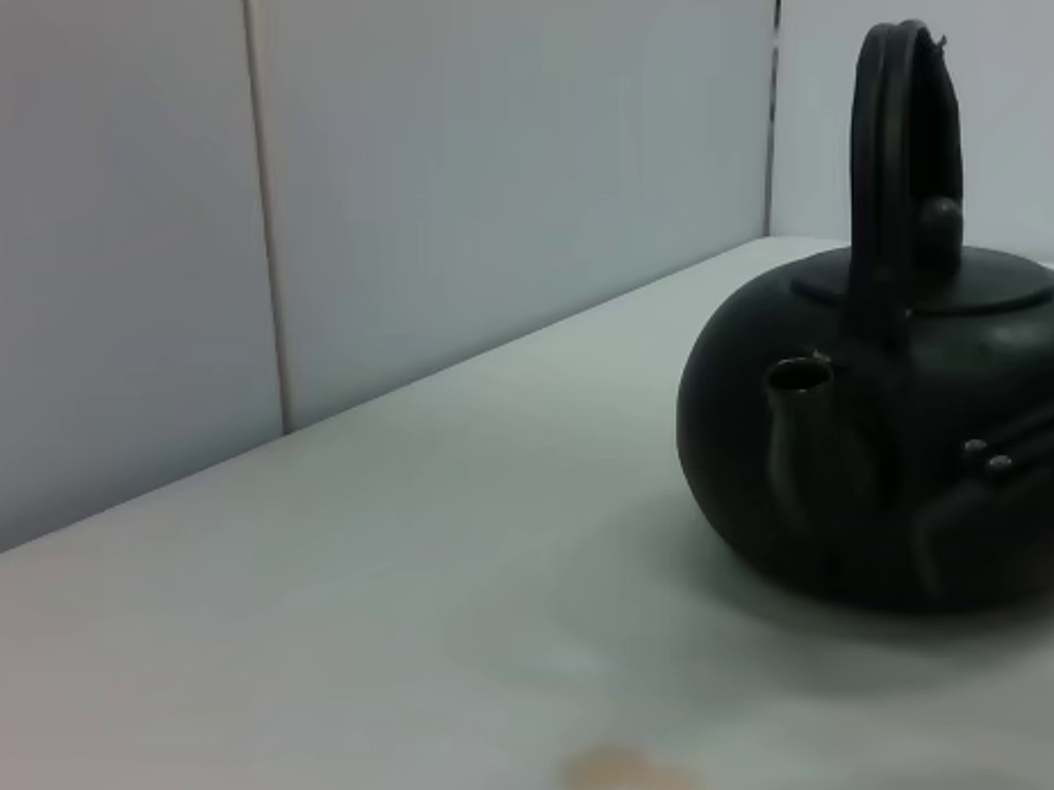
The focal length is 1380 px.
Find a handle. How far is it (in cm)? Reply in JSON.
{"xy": [902, 112], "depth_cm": 33.5}
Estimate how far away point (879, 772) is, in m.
0.320
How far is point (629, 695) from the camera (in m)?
0.354
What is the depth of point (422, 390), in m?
0.585
